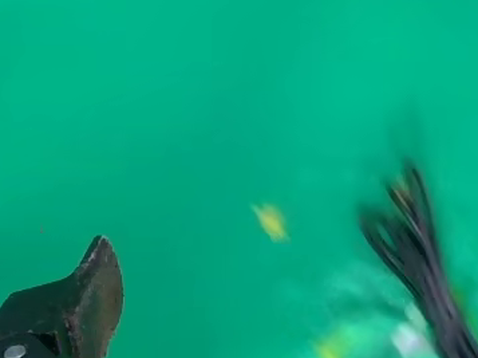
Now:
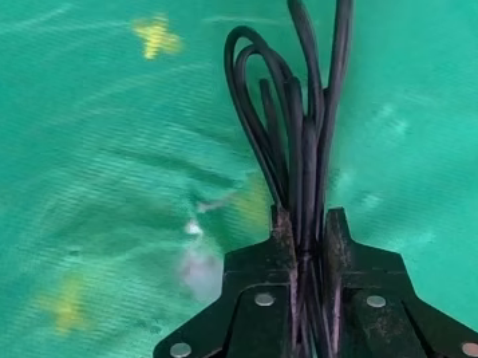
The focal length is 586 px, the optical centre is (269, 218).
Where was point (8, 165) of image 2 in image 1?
[303, 257]
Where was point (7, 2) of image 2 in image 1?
[313, 158]
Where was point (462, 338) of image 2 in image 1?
on the gripper
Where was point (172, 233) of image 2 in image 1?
[395, 315]
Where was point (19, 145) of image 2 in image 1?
[310, 246]
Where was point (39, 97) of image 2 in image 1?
[325, 218]
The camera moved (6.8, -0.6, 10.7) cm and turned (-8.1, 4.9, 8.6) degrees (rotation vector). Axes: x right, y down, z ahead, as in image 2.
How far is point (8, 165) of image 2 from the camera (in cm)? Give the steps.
Match in image 1: (303, 257)
Lens distortion: small
Corrected for the turn = (303, 257) rotated by (8.1, -4.9, -8.6) degrees = (252, 173)
Shift in x = 252 - 8 = 244 px
Pixels from centre = 252 - 269 = -17 px
Depth = (focal length * move right - pixels from centre * move ahead) / shift = (586 * 6.8 - (-17) * 10.7) / 244 = (3984.8 - (-181.9)) / 244 = 4166.7 / 244 = 17.1 cm
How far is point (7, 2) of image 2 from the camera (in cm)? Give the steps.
Match in image 1: (313, 158)
Lens distortion: small
Corrected for the turn = (313, 158) rotated by (8.1, -4.9, -8.6) degrees = (247, 71)
Shift in x = 247 - 7 = 240 px
Pixels from centre = 247 - 269 = -22 px
Depth = (focal length * move right - pixels from centre * move ahead) / shift = (586 * 6.8 - (-22) * 10.7) / 240 = (3984.8 - (-235.4)) / 240 = 4220.2 / 240 = 17.6 cm
